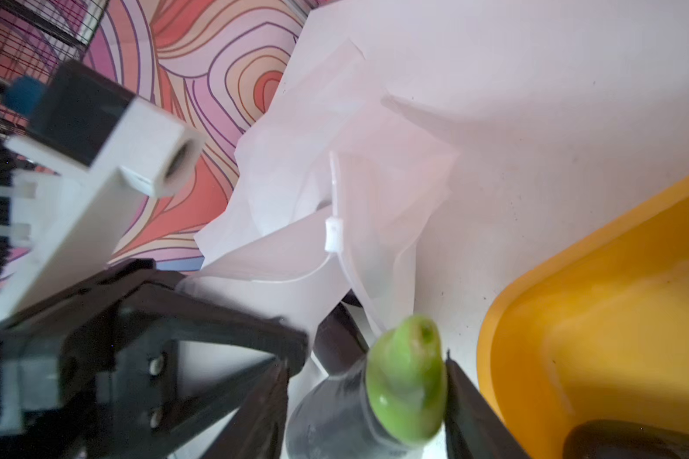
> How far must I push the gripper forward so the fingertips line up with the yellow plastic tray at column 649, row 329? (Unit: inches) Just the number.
2.6
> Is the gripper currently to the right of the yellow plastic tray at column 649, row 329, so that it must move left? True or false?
false
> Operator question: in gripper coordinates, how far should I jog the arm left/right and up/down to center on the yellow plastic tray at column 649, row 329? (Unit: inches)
right 6.6, down 1.9
